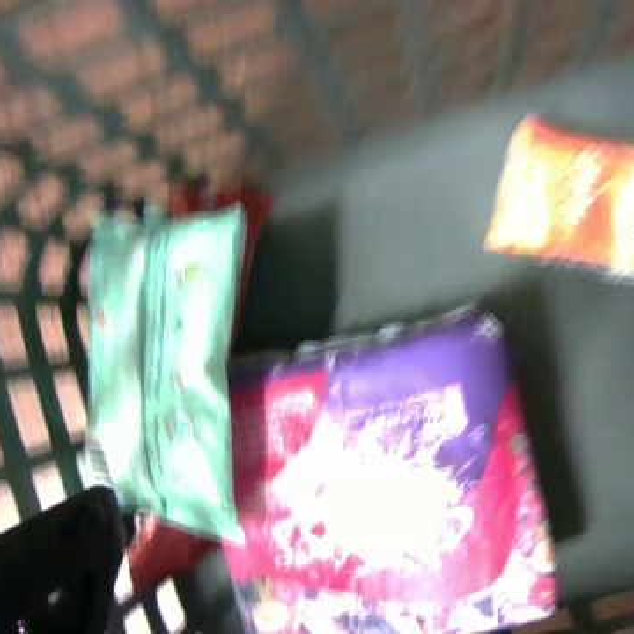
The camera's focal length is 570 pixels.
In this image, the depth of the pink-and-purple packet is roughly 22.2 cm.
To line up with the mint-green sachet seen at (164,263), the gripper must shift left.
